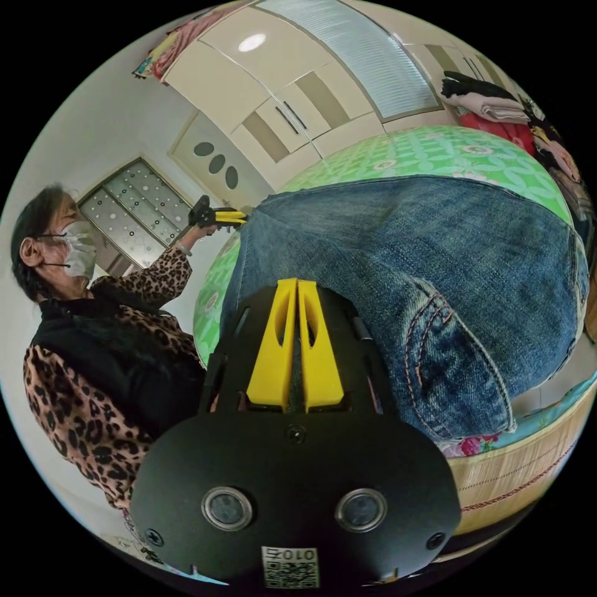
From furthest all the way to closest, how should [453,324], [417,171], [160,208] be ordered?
1. [160,208]
2. [417,171]
3. [453,324]

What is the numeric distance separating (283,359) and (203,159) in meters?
3.01

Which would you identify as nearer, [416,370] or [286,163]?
[416,370]

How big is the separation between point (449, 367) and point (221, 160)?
2873mm

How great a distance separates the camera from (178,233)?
2092mm

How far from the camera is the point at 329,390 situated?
0.205 ft

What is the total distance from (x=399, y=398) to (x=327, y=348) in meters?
0.07

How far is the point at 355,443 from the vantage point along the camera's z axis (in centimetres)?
4.2

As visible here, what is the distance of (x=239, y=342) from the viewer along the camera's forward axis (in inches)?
3.13

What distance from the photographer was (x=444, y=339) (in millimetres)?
89

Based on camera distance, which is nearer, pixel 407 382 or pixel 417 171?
pixel 407 382

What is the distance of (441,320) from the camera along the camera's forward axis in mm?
95

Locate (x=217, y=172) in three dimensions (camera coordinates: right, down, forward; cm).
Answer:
(-119.0, -191.4, 193.6)

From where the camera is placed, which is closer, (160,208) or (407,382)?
(407,382)

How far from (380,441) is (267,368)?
52mm

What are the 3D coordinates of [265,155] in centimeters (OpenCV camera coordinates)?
(-28.4, -124.8, 112.5)

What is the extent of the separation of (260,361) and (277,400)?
1.9 cm

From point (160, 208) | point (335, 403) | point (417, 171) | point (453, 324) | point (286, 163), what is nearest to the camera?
point (335, 403)

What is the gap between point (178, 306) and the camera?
6.800 feet

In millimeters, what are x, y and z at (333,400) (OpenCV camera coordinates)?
(13, 36, 60)

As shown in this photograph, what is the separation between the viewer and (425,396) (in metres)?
0.08

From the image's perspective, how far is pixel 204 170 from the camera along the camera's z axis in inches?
75.04
